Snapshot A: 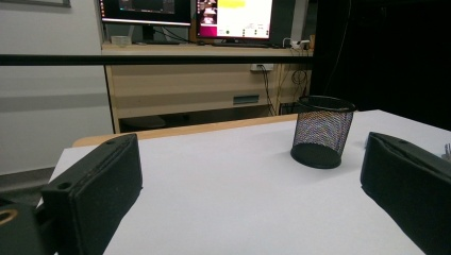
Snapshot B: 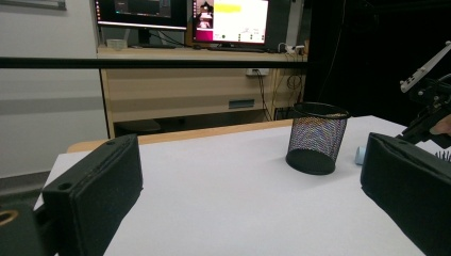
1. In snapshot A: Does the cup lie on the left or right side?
right
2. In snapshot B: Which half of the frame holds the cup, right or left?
right
